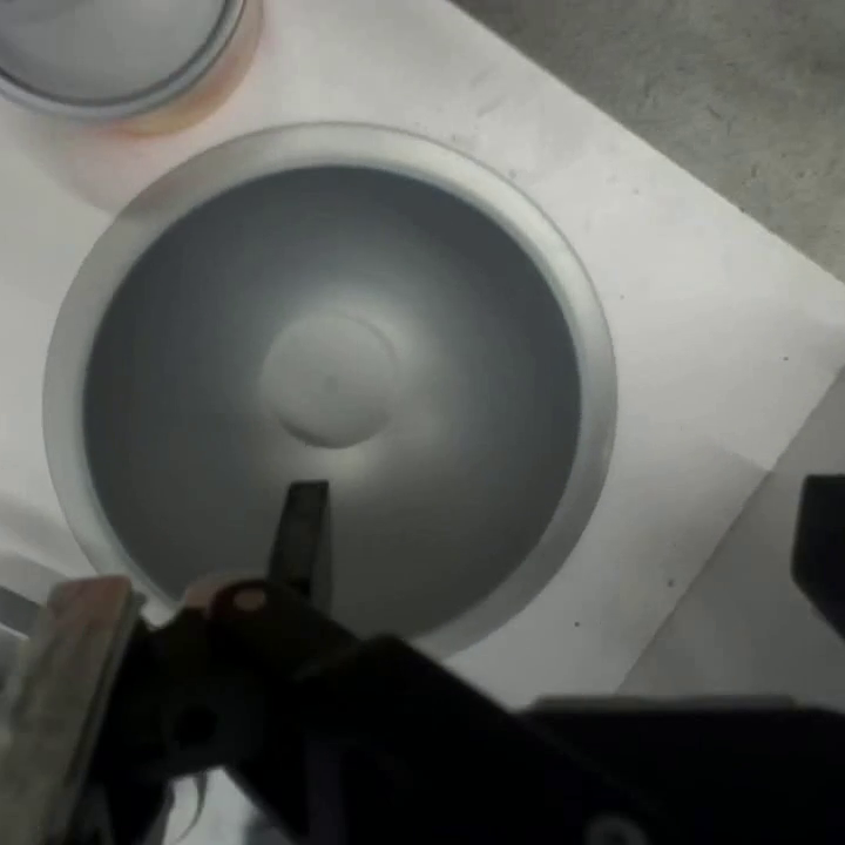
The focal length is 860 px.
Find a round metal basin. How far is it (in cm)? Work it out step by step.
Position in the image: (330, 254)
Edge pixels: (56, 322), (612, 431)
Size in pixels = √((612 - 56)² + (431 - 322)²) = 567 px
True size ≈ 16.6 cm
Distance from the camera = focal length · true size / size in pixels = 860 · 16.6 / 567 = 25.2 cm
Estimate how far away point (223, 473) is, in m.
0.275
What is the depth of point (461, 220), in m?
0.256
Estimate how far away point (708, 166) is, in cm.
101.6
